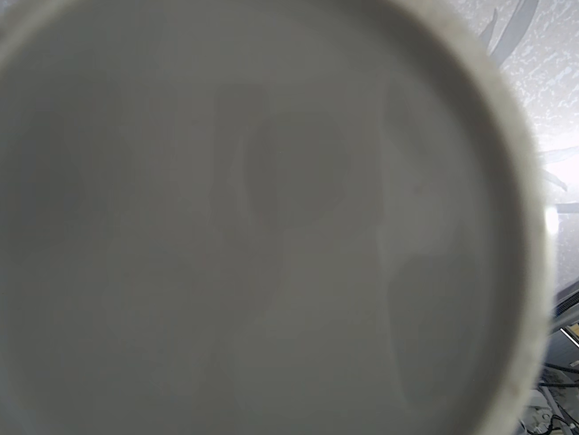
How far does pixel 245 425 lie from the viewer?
1.98 inches

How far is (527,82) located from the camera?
0.580 metres

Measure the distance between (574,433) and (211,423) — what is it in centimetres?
90.5

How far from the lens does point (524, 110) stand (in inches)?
23.25

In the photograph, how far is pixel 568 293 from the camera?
63.2 cm

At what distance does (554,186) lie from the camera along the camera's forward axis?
60.7 cm

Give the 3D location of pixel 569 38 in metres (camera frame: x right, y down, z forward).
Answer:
(0.525, -0.315, 0.548)

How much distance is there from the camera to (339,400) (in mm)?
74

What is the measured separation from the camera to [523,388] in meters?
0.054

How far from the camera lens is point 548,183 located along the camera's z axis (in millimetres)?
609

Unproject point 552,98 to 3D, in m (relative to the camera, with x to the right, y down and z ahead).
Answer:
(0.514, -0.218, 0.576)

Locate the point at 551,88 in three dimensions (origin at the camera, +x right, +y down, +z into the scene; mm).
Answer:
(511, -235, 572)

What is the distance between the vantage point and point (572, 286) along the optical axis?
0.636 m
